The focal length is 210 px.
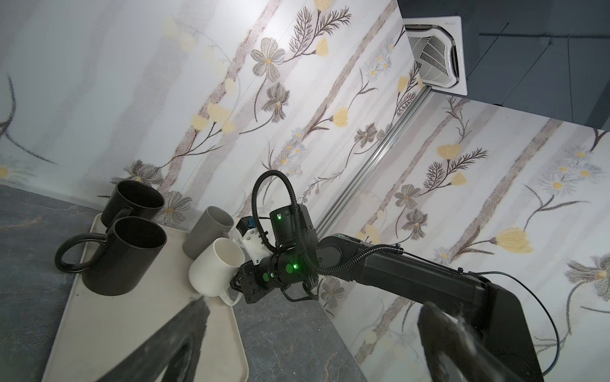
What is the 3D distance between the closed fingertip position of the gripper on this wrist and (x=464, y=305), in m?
0.298

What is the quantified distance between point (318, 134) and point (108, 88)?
0.564 m

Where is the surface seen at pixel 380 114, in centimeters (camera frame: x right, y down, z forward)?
(29.1, -29.5, 90.5)

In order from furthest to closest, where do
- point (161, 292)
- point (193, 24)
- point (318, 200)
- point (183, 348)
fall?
point (318, 200), point (193, 24), point (161, 292), point (183, 348)

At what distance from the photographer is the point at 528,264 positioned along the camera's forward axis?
0.585 m

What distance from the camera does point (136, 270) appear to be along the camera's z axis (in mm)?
356

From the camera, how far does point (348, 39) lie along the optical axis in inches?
26.69

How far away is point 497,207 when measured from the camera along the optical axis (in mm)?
670

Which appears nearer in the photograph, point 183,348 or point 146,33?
point 183,348

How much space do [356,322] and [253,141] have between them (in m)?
0.703

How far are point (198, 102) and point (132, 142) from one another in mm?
172

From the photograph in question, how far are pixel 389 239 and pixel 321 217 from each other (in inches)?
12.48

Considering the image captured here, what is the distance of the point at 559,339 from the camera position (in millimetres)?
509

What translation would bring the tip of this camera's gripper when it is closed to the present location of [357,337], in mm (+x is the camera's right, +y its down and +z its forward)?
(164, 448, 672)

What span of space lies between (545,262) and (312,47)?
0.848 metres

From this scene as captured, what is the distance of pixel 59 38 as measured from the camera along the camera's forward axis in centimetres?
37.3

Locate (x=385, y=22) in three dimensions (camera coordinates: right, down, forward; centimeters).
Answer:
(24.6, -52.4, 71.9)

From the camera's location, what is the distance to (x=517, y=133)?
70.6 centimetres

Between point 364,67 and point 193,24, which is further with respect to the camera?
point 364,67

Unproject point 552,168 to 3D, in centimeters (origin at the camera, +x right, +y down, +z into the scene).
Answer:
(70.6, -5.6, 62.5)

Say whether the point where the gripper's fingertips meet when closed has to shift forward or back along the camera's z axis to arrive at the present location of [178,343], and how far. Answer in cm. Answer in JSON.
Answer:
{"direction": "back", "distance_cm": 1.8}

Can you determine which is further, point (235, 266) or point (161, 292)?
point (235, 266)

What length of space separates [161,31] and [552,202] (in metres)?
1.059

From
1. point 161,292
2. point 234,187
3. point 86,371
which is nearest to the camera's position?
point 86,371

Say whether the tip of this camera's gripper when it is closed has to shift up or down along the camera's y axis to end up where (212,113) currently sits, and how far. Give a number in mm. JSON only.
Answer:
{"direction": "up", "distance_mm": 236}

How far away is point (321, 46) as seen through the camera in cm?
64.1

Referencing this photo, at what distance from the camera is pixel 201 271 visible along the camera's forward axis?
45.5 cm
